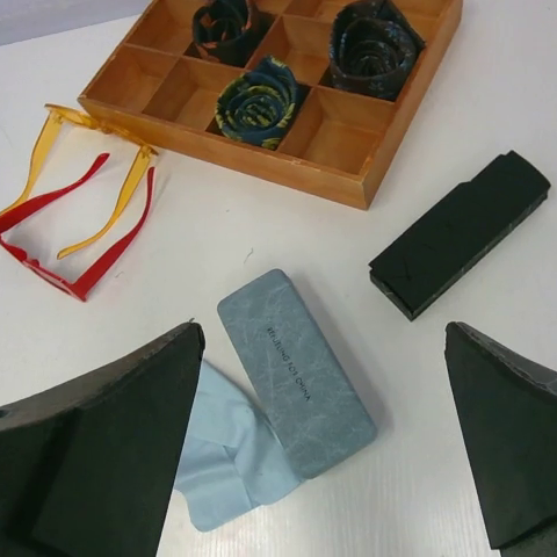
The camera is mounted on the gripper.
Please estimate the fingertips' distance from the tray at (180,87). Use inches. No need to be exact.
18
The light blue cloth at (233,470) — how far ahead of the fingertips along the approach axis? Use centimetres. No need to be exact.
3
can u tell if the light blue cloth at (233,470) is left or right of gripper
left
